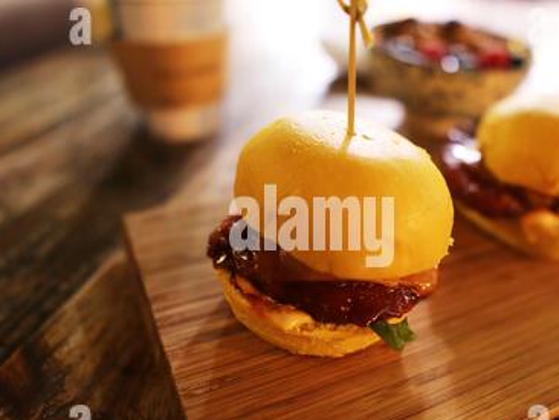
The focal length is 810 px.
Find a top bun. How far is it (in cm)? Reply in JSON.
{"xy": [352, 174], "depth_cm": 28.4}
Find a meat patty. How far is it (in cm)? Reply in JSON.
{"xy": [318, 286], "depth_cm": 29.1}
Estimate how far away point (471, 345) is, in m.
0.32
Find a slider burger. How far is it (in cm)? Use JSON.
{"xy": [324, 219], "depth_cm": 28.2}
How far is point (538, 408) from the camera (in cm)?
29.8
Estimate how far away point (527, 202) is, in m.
0.36
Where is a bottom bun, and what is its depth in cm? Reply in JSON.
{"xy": [541, 232], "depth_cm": 36.1}
